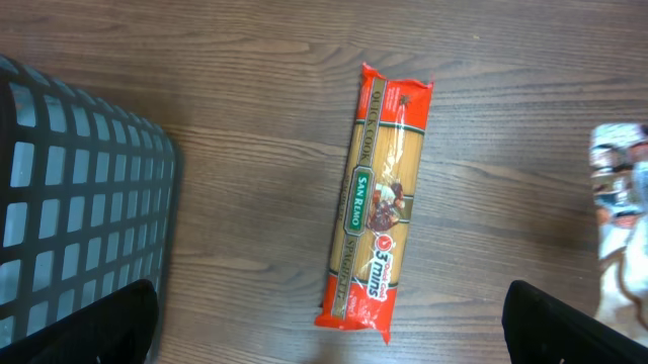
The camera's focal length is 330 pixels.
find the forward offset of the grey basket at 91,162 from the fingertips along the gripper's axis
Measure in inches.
~6.3 inches
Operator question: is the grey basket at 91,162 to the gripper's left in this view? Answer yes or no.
yes
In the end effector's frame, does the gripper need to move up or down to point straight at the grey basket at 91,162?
down
